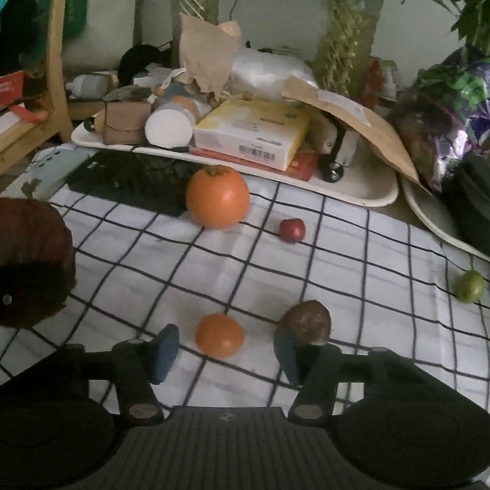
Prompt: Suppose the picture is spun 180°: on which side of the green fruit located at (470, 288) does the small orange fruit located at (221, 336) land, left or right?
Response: Right

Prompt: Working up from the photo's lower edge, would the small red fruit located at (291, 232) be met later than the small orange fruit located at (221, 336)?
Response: Yes

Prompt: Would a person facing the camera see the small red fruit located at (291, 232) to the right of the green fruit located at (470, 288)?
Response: Yes

